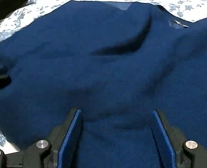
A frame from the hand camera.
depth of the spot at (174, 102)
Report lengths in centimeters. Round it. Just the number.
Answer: 15
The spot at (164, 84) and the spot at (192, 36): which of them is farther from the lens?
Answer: spot at (192, 36)
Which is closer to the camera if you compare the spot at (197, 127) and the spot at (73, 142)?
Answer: spot at (73, 142)
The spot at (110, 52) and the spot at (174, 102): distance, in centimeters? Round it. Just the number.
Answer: 10
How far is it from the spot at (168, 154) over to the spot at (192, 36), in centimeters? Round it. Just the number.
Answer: 18
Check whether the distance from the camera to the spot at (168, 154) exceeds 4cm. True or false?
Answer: true
